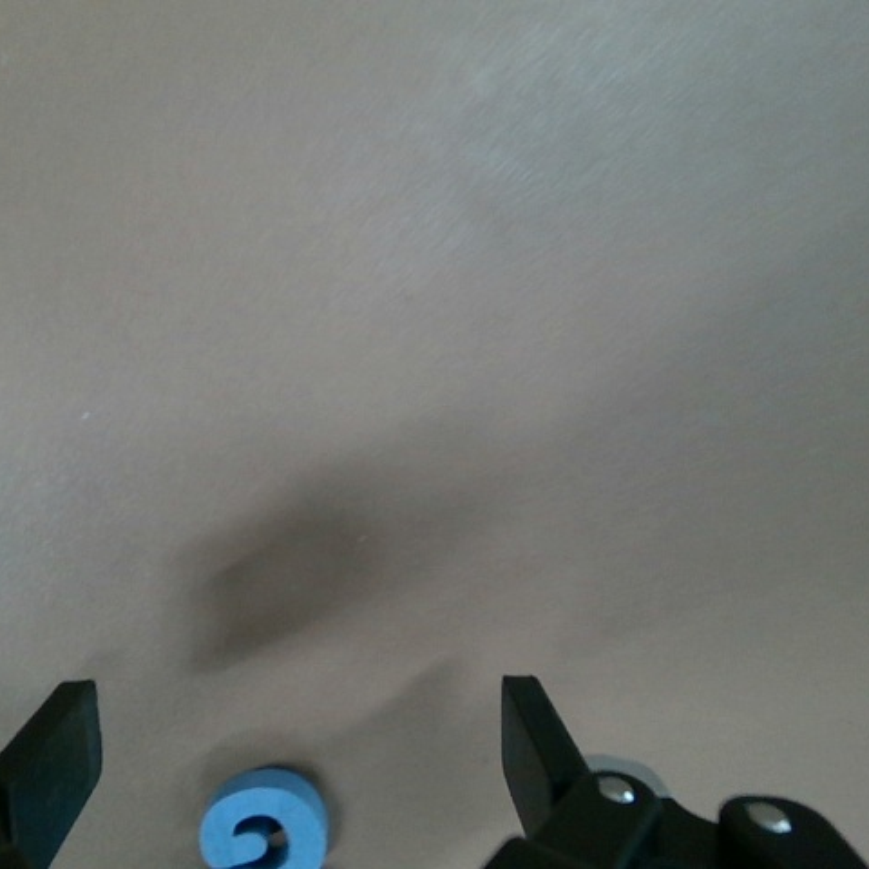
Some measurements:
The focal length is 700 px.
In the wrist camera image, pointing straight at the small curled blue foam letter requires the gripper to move down.
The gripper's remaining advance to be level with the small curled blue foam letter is 0.6 cm.
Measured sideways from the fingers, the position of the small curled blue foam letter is 0.9 cm left.
